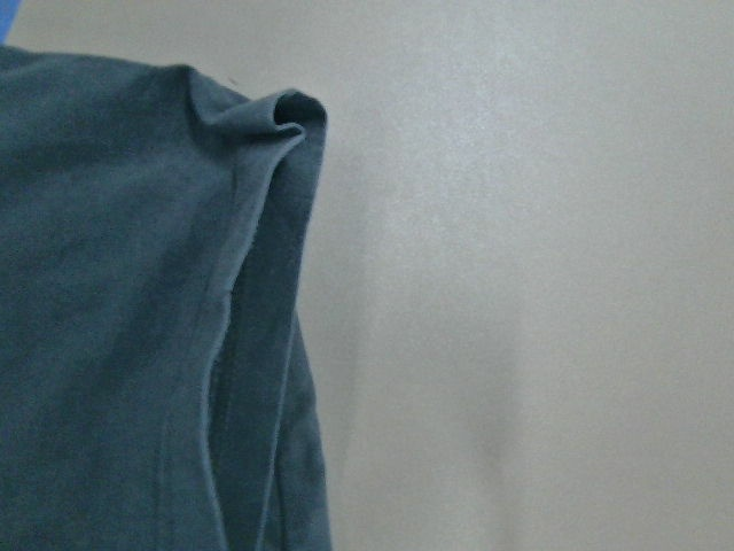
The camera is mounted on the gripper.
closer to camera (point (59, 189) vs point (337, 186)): Point (59, 189)
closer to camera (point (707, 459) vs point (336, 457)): Point (336, 457)
